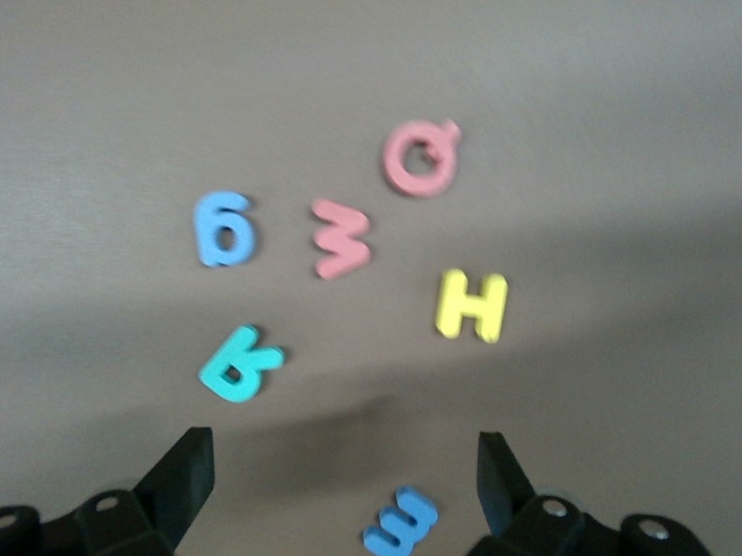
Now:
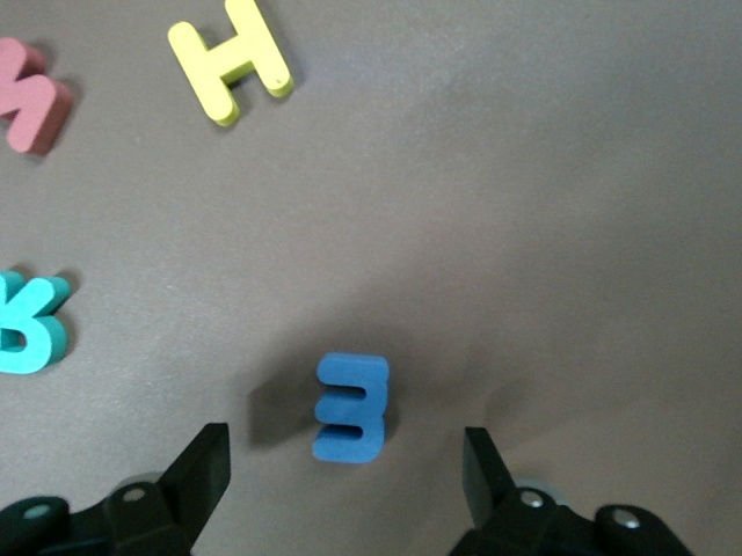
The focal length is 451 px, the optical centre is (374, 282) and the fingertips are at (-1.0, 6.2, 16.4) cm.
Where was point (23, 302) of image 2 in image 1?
[255, 358]
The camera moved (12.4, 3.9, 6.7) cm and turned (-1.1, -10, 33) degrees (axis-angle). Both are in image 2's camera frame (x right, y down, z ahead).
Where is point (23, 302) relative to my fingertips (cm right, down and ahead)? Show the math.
Match in image 1: (255, 358)
Lens distortion: small
With the camera's turn undone = (255, 358) rotated by (1.1, 10, -33) degrees = (388, 378)
Disparity in x = 388 - 23 = 365 px
Pixels from centre = 388 - 374 = 14 px
Depth = (focal length · move right - pixels from centre · move ahead) / disparity = (451 · 12.4 - 14 · 6.7) / 365 = (5592.4 - 93.8) / 365 = 5498.6 / 365 = 15.1 cm
Right of the camera ≈ -11.9 cm
Down from the camera ≈ 0.7 cm
Offset = (right, down, depth) - fingertips = (-11.9, 0.7, 15.1) - (-1.0, 6.2, 16.4) = (-10.9, -5.5, -1.3) cm
Would the fingertips close on that exact spot? no
